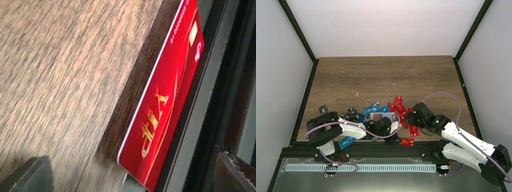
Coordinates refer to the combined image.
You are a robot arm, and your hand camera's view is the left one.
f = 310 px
Lining up the fingers on the red credit card @ (x=163, y=96) means moving them 13 mm to the right and 5 mm up.
Ignoring sideways offset, the red credit card @ (x=163, y=96) is ahead of the fingertips along the gripper's axis by 39 mm.
